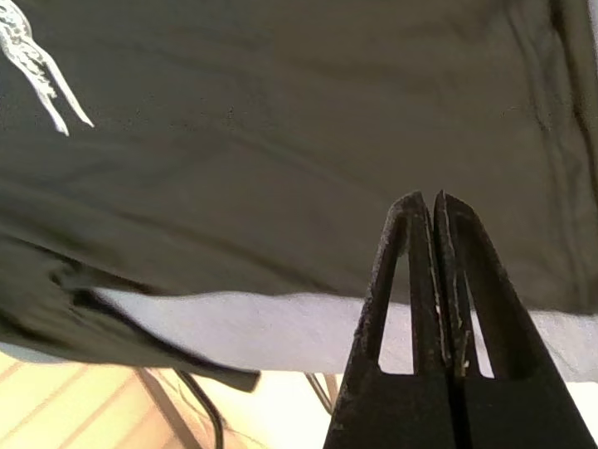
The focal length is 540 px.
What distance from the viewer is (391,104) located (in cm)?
26.2

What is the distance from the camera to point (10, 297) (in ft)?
1.731

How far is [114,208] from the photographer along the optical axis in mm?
402

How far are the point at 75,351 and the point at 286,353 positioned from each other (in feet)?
0.816

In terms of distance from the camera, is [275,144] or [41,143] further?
[41,143]

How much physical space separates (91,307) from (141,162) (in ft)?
0.591

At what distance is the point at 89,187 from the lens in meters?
0.405

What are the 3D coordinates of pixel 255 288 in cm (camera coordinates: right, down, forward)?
(-2.9, 4.5, 39.1)

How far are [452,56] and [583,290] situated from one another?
0.467 feet

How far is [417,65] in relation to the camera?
0.808 feet

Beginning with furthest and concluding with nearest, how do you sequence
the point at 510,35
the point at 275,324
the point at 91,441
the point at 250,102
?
the point at 91,441
the point at 275,324
the point at 250,102
the point at 510,35

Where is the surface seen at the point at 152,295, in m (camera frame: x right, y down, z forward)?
(-0.114, 0.056, 0.447)

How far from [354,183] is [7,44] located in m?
0.261

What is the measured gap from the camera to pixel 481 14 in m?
0.221

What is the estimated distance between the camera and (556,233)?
0.258 meters

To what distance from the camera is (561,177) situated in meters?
0.244

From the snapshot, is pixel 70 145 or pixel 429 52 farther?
pixel 70 145

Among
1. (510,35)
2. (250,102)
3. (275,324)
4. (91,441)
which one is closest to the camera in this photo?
(510,35)

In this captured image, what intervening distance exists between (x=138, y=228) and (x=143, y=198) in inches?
1.17

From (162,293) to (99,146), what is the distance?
0.409 feet

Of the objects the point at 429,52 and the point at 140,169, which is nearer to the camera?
the point at 429,52

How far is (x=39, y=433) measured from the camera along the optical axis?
1.443 meters

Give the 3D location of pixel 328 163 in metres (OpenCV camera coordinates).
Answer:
(0.017, -0.034, 0.297)
